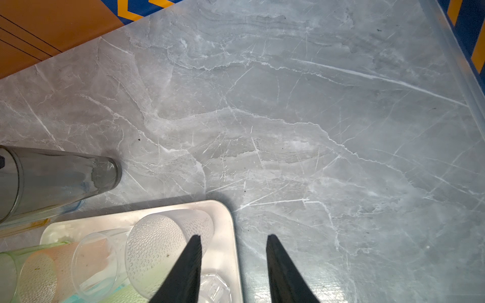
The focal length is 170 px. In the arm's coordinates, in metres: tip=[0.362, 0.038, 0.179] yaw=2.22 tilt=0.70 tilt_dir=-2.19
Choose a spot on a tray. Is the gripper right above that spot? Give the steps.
Tray: at (219, 260)
Spot straight below the gripper: (262, 204)
Gap right in the image ≈ -0.065 m
Gap up in the image ≈ -0.075 m
Image right, in the arm's axes = (cos(yaw), sin(yaw)) = (cos(2.22), sin(2.22)) = (-0.605, 0.797)
Image up, in the arm's axes = (-sin(yaw), cos(yaw)) = (-0.797, -0.605)
Move = gap right × image right + gap up × image up = -0.065 × (-0.605, 0.797) + (-0.075) × (-0.797, -0.605) = (0.099, -0.006) m
New position = tip + move = (0.362, 0.038) + (0.099, -0.006) = (0.461, 0.032) m
Length of the move = √(0.099² + (-0.006)²) = 0.099 m
Lined up (within 0.02 m)? 0.099 ≥ 0.02, so no
